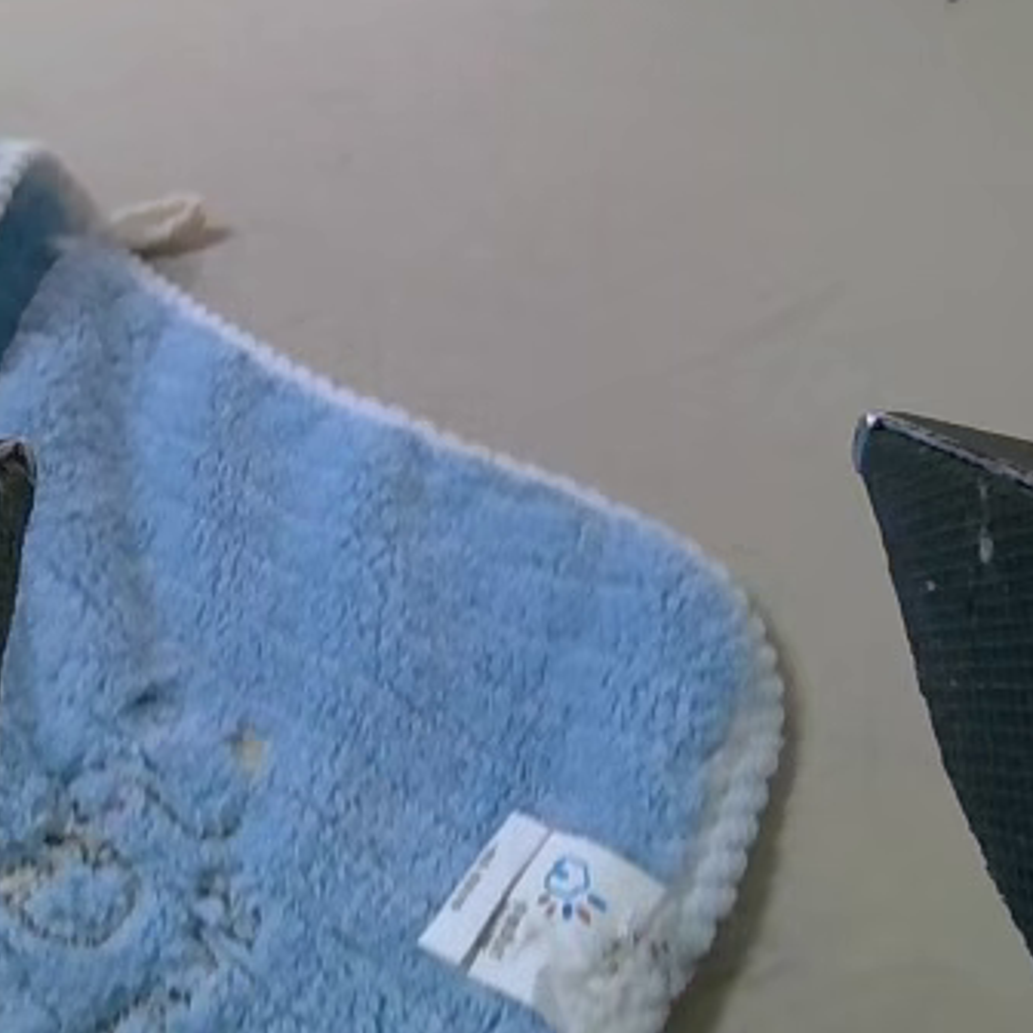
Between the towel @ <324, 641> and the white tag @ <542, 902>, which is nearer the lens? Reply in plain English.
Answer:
Between the white tag @ <542, 902> and the towel @ <324, 641>, the one that comes first in depth is the white tag.
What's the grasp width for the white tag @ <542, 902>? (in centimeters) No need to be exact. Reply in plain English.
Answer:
Edge to edge, the white tag @ <542, 902> spans 2 cm.
